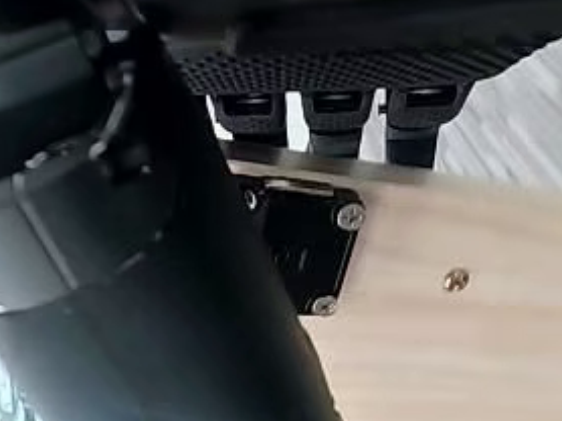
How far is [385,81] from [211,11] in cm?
3.0

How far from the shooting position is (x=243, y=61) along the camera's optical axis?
6.8 cm

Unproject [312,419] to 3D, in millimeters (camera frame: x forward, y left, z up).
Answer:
(69, -4, -24)

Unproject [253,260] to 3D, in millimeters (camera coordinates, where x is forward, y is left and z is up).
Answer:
(67, 3, -6)

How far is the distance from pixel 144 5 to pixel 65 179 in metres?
0.017

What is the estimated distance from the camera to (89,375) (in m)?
0.060

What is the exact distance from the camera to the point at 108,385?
0.060 metres

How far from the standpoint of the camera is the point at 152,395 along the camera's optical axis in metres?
0.061

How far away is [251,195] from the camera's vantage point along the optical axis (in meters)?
0.155

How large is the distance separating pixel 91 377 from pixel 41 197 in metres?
0.019

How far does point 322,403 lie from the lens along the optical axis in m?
0.071

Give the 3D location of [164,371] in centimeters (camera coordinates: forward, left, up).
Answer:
(6.1, 1.2, -1.6)

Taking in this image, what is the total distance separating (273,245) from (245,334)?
0.324 ft

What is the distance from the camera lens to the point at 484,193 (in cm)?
17.0

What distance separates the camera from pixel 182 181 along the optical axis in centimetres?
6.0

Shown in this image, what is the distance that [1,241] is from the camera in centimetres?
5.5
